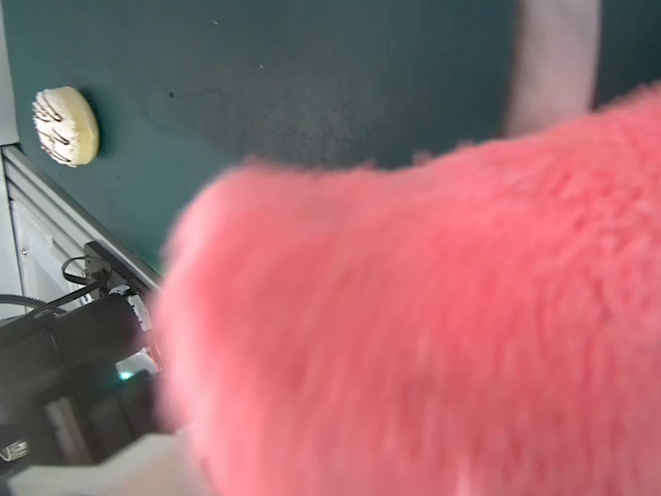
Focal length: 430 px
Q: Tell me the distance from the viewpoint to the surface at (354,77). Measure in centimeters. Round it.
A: 25 cm
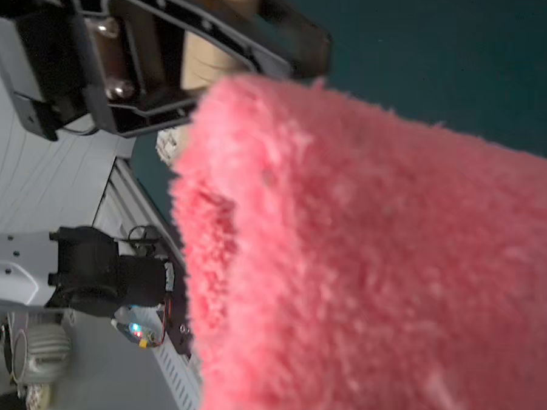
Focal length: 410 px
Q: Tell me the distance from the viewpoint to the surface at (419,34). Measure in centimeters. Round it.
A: 35 cm
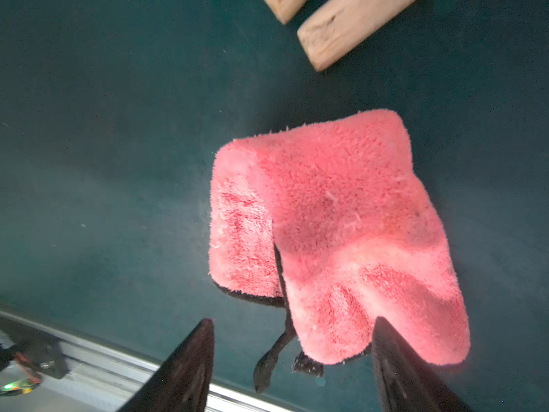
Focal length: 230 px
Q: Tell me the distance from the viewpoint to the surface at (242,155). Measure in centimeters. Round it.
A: 11 cm
